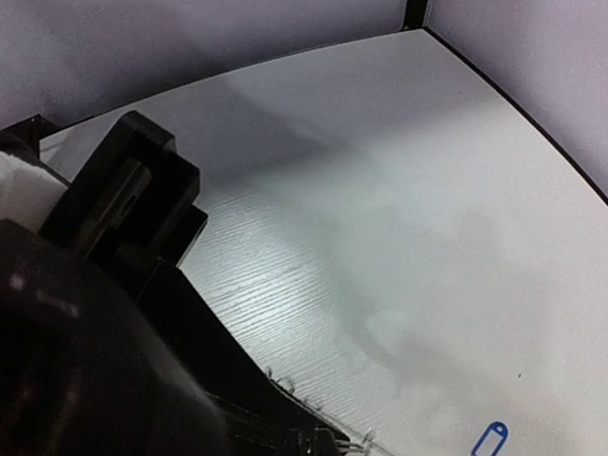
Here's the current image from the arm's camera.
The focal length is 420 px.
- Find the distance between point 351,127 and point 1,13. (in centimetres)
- approximately 52.5 cm
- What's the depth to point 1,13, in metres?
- approximately 0.431 m
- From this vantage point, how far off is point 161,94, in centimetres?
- approximately 60.6 cm
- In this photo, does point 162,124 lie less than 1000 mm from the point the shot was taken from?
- yes
